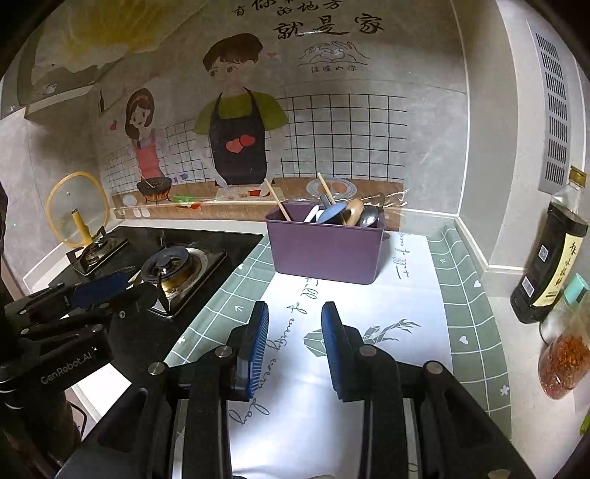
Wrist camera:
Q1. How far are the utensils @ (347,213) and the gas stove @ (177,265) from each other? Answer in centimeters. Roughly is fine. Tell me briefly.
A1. My estimate is 34 cm.

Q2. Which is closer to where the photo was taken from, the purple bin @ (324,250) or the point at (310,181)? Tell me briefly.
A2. The purple bin @ (324,250) is closer.

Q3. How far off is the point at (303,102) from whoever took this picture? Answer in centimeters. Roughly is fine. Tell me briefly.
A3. Depth: 42 cm.

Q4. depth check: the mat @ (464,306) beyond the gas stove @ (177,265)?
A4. no

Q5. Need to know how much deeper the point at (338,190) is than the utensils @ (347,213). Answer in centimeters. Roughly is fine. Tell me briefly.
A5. 14 cm farther.

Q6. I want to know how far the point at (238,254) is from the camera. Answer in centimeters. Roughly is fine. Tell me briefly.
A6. Approximately 48 cm.

